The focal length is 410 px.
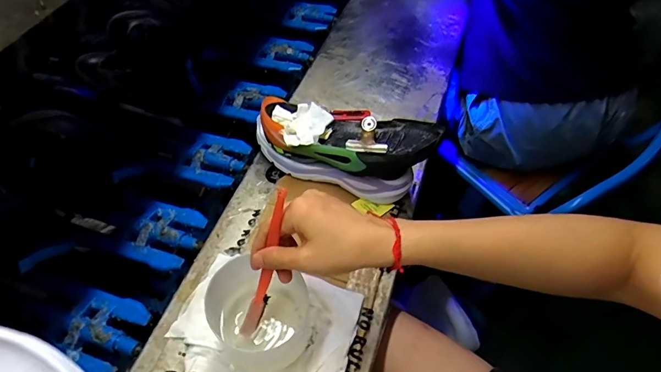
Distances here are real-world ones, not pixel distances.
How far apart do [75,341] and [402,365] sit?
0.38 metres

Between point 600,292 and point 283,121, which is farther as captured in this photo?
point 283,121

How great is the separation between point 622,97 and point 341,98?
1.869ft

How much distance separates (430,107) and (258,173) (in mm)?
297

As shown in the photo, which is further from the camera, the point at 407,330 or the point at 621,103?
the point at 621,103

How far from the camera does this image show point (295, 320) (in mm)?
440

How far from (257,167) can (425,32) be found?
44.5cm

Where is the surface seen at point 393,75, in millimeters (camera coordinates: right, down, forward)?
(110, -193, 719)

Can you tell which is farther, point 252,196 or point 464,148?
point 464,148

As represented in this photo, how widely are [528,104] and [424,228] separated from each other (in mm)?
534

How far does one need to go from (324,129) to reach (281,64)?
30.4 centimetres

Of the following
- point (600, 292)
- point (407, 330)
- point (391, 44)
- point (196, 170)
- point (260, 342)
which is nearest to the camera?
point (600, 292)

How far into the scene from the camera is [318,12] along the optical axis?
0.88 meters

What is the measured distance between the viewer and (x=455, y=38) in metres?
0.79

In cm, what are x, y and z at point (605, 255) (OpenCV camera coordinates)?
(21.2, 5.4, 31.6)

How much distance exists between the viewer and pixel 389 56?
746 millimetres

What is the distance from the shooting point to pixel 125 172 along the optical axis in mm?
566

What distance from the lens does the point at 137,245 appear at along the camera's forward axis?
55.0 centimetres

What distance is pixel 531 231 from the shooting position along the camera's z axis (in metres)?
0.33

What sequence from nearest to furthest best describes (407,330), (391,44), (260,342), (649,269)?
1. (649,269)
2. (260,342)
3. (407,330)
4. (391,44)

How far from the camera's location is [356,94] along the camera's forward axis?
68.4 centimetres

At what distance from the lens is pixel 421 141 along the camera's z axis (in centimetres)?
51.8

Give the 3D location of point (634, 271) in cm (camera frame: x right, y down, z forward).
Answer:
(23.2, 6.5, 31.2)
